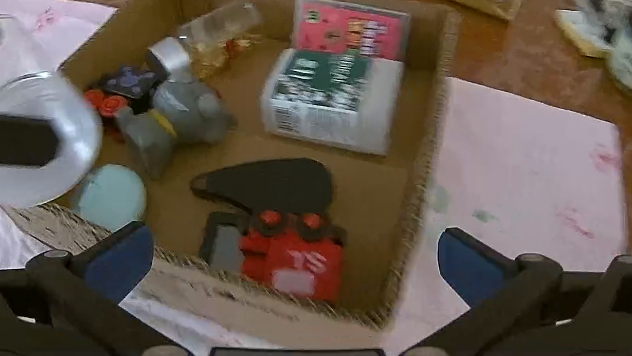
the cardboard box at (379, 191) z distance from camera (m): 0.267
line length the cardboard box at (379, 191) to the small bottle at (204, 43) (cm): 16.7
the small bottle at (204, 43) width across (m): 0.044
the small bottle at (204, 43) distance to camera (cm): 32.3
